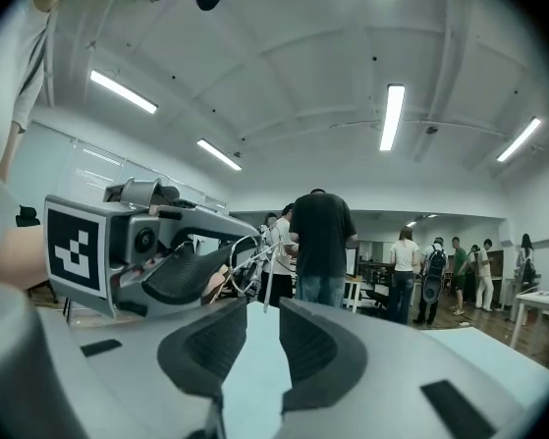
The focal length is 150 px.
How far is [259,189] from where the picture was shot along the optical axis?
14.880ft

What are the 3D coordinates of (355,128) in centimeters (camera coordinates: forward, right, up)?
(270.1, 171.0, 192.4)

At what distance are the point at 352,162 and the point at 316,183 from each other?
1.009 m

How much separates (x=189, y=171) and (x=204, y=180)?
1.885 feet

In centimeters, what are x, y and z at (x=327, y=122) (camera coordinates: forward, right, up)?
(280.7, 114.6, 206.7)

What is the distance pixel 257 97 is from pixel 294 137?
128.3 centimetres

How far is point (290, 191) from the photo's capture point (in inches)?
158.49

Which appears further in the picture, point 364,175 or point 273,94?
point 364,175

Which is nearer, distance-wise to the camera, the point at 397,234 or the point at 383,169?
the point at 383,169

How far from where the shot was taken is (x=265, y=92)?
231.8cm

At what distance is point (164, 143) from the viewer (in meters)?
3.145

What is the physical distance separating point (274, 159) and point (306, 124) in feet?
5.375

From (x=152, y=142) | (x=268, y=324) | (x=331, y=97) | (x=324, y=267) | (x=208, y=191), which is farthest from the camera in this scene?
(x=208, y=191)

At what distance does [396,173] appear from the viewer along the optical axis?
2804mm

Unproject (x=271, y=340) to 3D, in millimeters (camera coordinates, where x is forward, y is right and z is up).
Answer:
(403, -3, -397)

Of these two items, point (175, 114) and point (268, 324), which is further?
point (175, 114)

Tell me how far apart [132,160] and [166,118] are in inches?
50.29

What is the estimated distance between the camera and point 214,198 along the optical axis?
14.992ft

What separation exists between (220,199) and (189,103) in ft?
9.835

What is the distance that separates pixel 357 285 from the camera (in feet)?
6.187

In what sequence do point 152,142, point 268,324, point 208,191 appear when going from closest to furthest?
1. point 268,324
2. point 152,142
3. point 208,191

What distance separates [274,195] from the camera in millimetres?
4230

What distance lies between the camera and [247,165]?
4.781 metres
